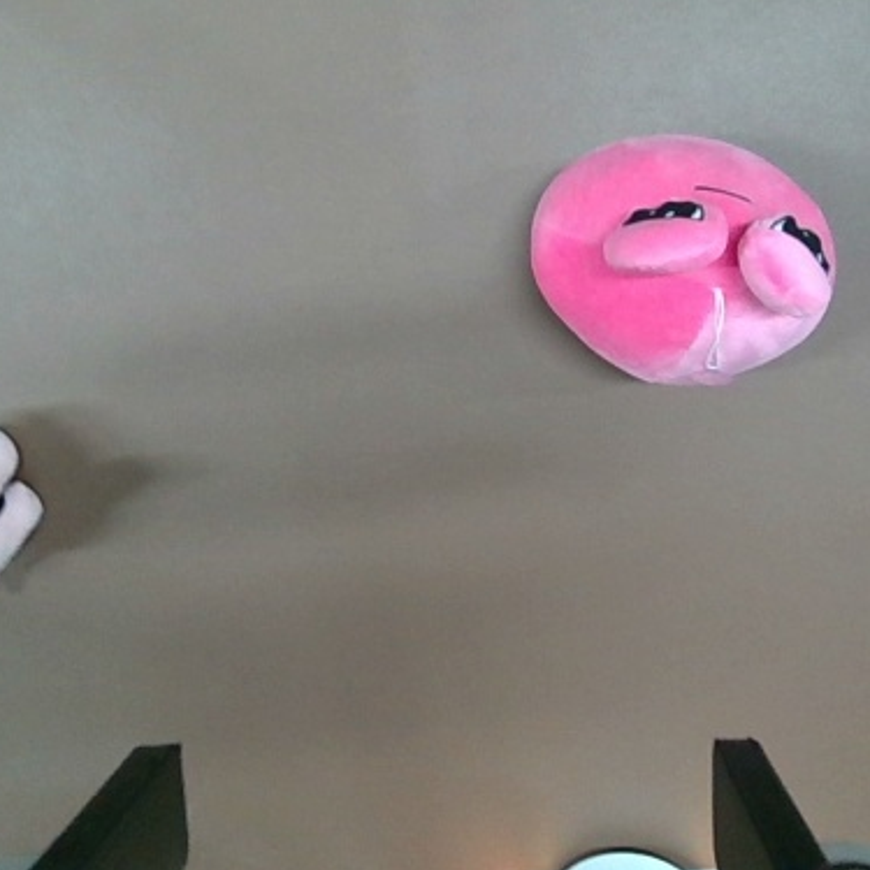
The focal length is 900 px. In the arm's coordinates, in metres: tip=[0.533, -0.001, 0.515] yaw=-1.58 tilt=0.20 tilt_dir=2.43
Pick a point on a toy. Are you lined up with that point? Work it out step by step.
Toy: at (680, 251)
Where the gripper would land: (575, 336)
Error right in the picture ≈ 0.059 m
Error up in the picture ≈ 0.064 m
Picture right, in the arm's axes = (cos(yaw), sin(yaw)) = (cos(-1.58), sin(-1.58)) = (-0.009, -1.000)
Picture up, in the arm's axes = (-sin(yaw), cos(yaw)) = (1.000, -0.009)
Move = error right × picture right + error up × picture up = 0.059 × (-0.009, -1.000) + 0.064 × (1.000, -0.009) = (0.063, -0.060) m
Goal = tip + move = (0.533, -0.001) + (0.063, -0.060) = (0.596, -0.061) m
Length of the move = √(0.063² + (-0.060)²) = 0.087 m
Lined up (within 0.02 m)? 0.087 ≥ 0.02, so no
